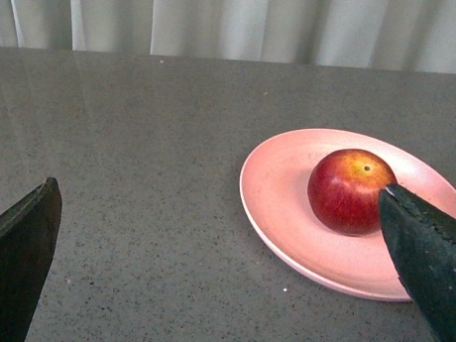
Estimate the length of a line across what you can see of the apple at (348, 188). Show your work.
Actual size ≈ 8.0 cm
Opposite edges: (334, 230), (363, 150)
Size in the image = √((363 − 334)² + (230 − 150)²) = 85 px
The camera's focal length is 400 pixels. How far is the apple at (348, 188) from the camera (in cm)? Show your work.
Depth = focal length × actual size / size in the image = 400 × 8.0 / 85 = 37.6 cm
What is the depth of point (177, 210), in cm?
41.5
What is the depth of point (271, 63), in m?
0.732
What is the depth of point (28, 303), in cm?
8.5
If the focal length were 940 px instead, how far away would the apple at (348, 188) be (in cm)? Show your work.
Depth = focal length × actual size / size in the image = 940 × 8.0 / 85 = 88.5 cm
